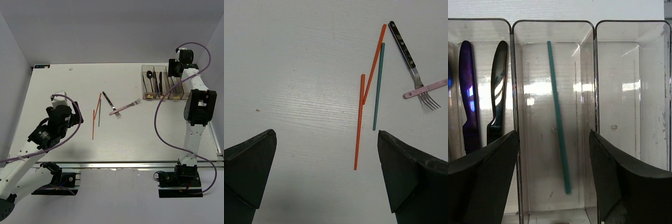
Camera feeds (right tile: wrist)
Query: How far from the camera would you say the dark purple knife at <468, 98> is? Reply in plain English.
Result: The picture puts the dark purple knife at <468, 98> at a depth of 21.9 centimetres.
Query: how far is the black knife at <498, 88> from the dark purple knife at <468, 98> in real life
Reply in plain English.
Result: The 3D distance between the dark purple knife at <468, 98> and the black knife at <498, 88> comes to 3.7 centimetres.
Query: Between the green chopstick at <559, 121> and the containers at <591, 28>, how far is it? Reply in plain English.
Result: The containers at <591, 28> and the green chopstick at <559, 121> sit about 11.5 centimetres from each other.
